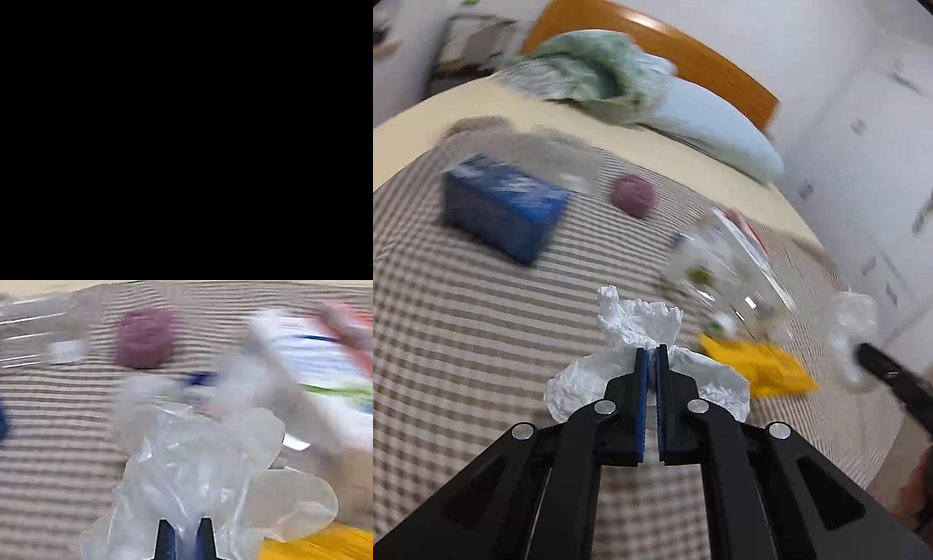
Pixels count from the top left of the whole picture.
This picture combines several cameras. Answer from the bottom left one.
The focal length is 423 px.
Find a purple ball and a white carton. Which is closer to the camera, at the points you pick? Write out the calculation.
Purple ball: pixel (146, 338), depth ≈ 43.3 cm
White carton: pixel (333, 389), depth ≈ 30.4 cm
Compare the depths: 30.4 < 43.3
Closer: white carton
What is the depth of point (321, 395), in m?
0.30
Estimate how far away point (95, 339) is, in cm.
50.1
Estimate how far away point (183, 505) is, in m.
0.13
